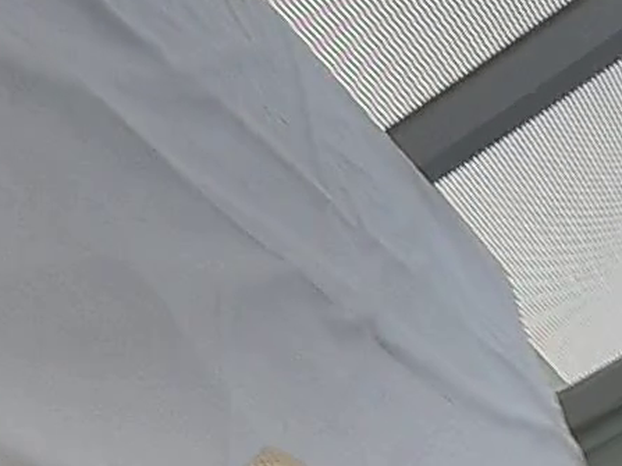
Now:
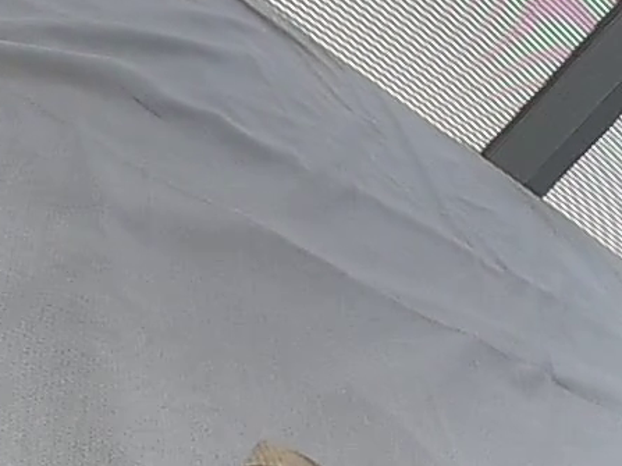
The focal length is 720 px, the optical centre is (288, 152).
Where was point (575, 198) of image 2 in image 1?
[464, 193]
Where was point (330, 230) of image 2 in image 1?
[172, 121]
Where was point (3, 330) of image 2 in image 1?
out of view
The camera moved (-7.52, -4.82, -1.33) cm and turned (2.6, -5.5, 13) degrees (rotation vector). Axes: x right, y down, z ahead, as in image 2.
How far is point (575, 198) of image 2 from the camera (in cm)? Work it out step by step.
In image 1: (464, 193)
Lens distortion: too large to triangulate
Depth ≈ 151.4 cm
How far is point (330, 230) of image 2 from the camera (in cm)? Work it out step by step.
In image 1: (172, 121)
Lens distortion: small
Without the rotation = (172, 121) rotated by (-2.6, 5.5, -13) degrees = (241, 172)
Disparity in x = 241 - 330 = -89 px
Pixels from centre = 241 - 288 = -47 px
Depth = (focal length · move right - pixels from centre · move ahead) / disparity = (720 · (-7.52) - (-47) · (-1.33)) / (-89) = (-5414.4 - 62.51) / (-89) = -5476.91 / (-89) = 61.5 cm
